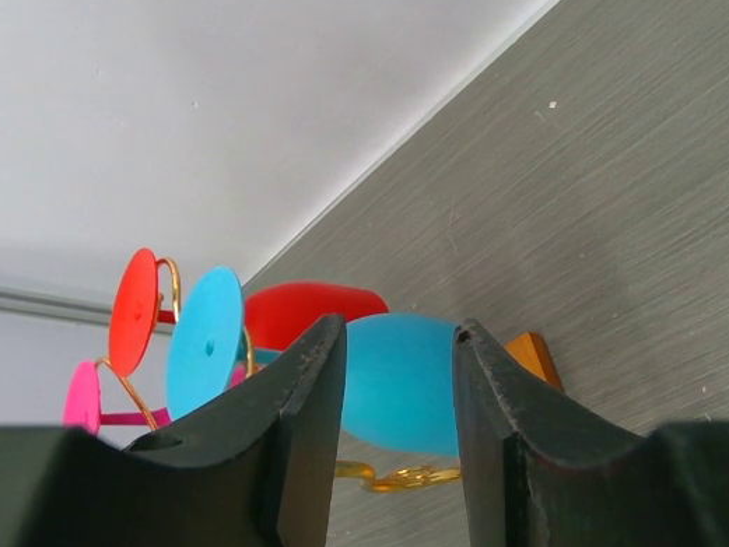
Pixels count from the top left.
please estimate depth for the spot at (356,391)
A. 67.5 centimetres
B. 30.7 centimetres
B.
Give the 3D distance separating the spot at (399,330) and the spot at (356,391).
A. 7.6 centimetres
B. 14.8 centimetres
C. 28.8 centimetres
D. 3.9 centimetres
D.
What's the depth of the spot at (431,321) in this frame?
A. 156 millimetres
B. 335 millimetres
B.
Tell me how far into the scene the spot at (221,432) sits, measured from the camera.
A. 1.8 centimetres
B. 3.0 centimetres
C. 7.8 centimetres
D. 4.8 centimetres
C.
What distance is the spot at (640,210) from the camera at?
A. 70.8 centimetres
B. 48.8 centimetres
B.
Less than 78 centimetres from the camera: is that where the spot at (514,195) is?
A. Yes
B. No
A.
